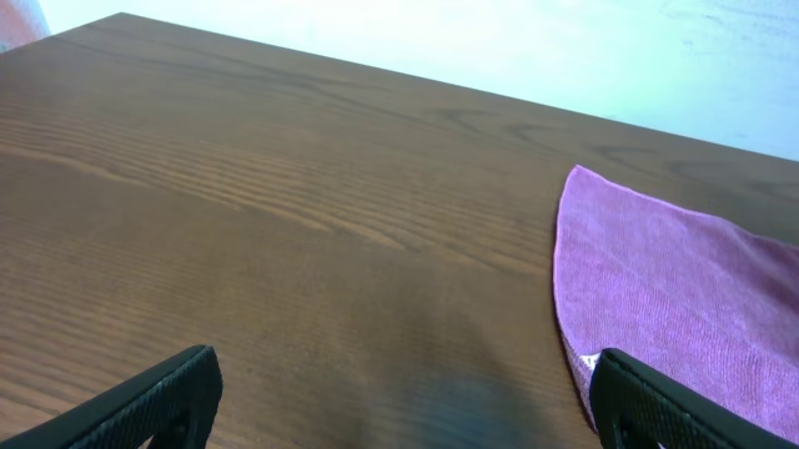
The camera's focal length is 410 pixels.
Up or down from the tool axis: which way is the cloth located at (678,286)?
down
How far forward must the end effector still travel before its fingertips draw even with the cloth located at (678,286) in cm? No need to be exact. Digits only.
21
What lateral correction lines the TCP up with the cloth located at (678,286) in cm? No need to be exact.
right: 23
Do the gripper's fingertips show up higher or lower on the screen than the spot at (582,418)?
higher
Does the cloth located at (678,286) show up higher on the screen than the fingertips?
yes
